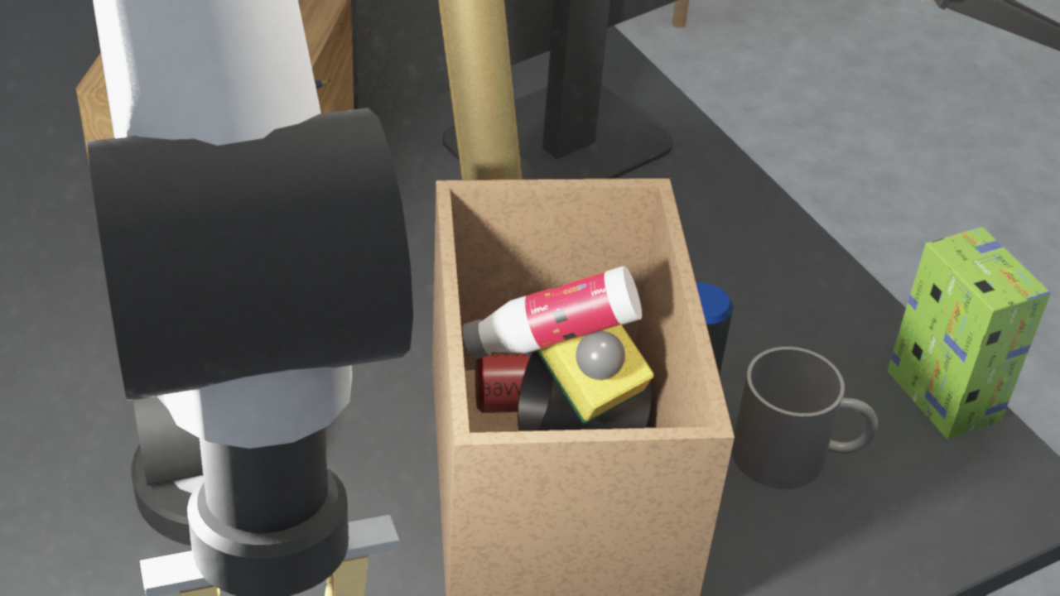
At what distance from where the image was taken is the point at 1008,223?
8.856ft

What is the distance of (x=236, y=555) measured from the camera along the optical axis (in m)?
0.673

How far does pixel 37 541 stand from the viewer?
1266 millimetres

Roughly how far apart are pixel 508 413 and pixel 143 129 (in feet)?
2.692

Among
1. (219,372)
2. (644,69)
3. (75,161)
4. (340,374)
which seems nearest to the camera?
(219,372)

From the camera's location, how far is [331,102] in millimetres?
1733

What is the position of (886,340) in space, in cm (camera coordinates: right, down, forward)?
(35.0, 4.2, 150.5)

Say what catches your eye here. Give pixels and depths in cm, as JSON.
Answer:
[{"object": "monitor", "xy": [572, 114], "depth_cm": 164.8}, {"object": "box", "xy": [966, 331], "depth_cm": 134.2}]

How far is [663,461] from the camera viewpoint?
1108 mm

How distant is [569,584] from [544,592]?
0.068 feet

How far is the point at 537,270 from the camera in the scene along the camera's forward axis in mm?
1360

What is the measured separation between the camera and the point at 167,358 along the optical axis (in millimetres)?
582

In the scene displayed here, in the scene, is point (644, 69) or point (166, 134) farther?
point (644, 69)

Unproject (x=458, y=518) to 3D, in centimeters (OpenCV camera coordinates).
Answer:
(-5.3, 16.3, 113.1)

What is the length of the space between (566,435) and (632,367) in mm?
181

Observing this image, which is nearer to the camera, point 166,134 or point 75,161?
point 166,134

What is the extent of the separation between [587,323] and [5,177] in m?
0.738

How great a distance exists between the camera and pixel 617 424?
130.9cm
